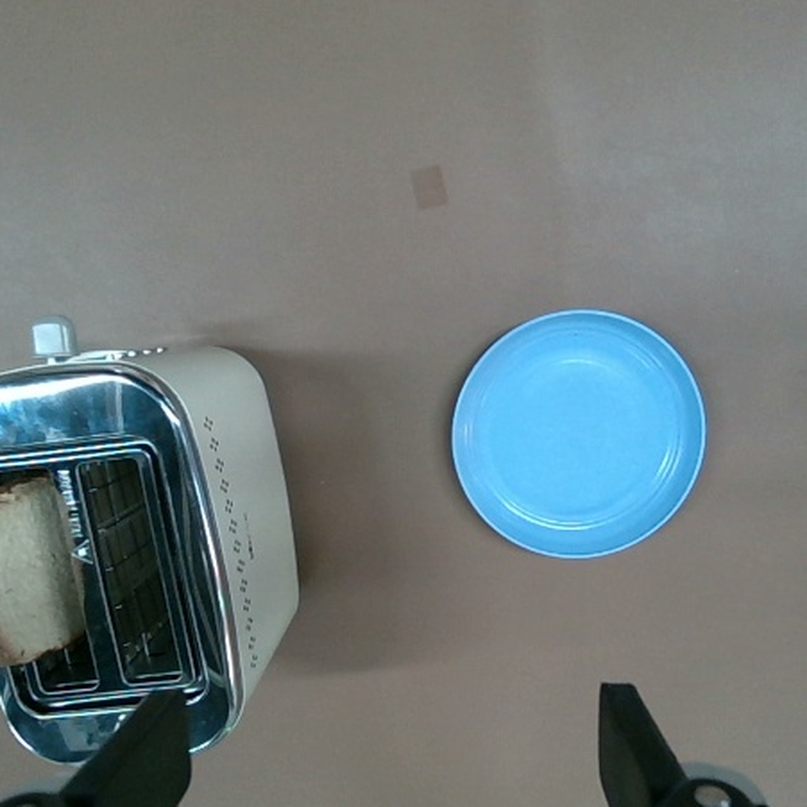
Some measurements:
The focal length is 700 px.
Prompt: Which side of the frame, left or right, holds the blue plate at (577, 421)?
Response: right

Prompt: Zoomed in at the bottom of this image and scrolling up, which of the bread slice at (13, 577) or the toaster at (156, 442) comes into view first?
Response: the bread slice

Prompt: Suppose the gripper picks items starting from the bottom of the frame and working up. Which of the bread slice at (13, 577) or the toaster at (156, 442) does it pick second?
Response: the toaster

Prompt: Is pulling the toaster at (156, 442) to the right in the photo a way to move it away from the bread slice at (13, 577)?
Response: yes

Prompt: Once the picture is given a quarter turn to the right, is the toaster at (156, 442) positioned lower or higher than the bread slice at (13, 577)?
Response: lower

